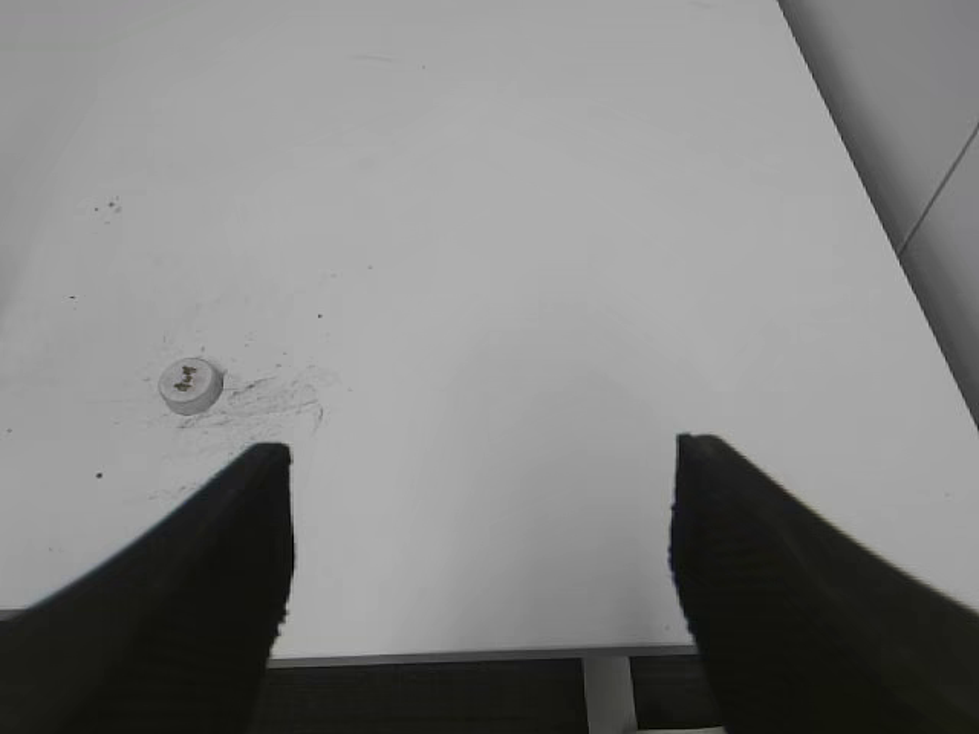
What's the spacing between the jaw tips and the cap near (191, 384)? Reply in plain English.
The gap is 0.315 m.
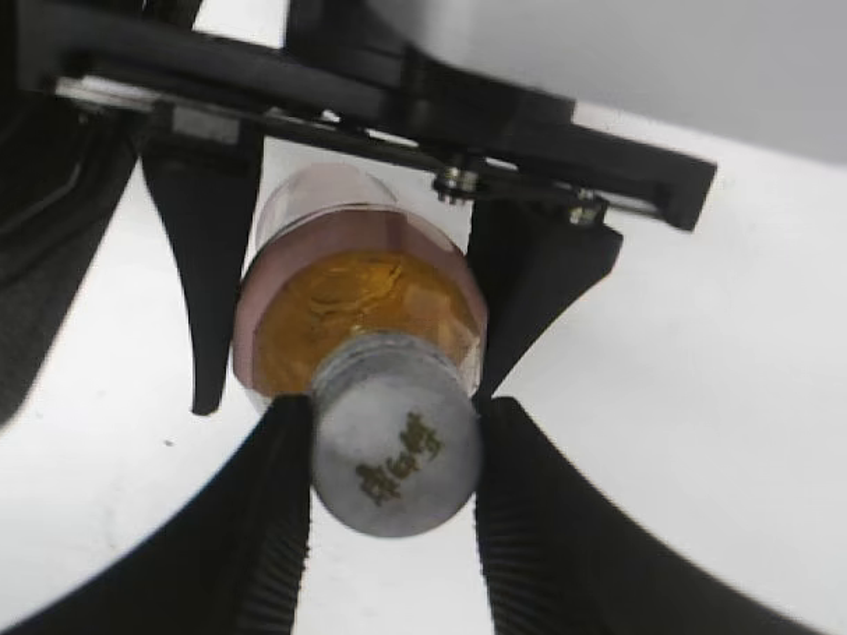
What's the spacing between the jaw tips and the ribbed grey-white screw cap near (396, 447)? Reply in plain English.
The gap is 0.012 m.
